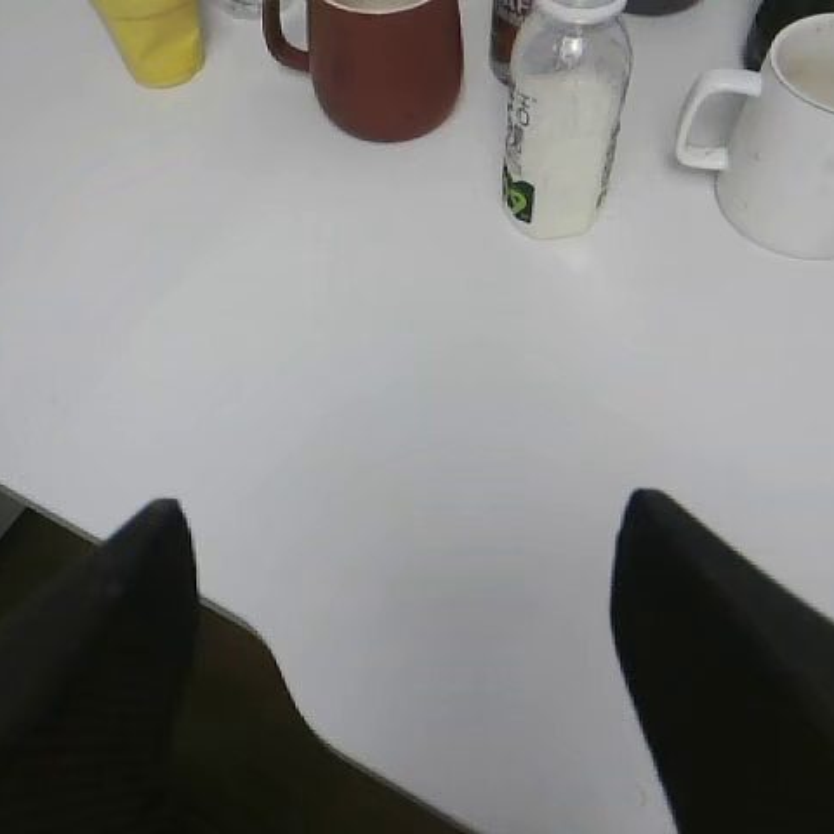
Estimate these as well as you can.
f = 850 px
[request] image from the wrist: is it up or down to get on the bottle near <574, 59>
Tell me briefly.
[reply] Looks like up.
[request] In this wrist-cam shot, is the bottle near <574, 59> on the left or the right side of the fingers? Tell me briefly.
[reply] Right, that's it.
[request] Along the direction of approach, how far does the bottle near <574, 59> lie ahead of the tips? A rough figure will do. Tell me briefly.
[reply] 30 centimetres from the fingertips.
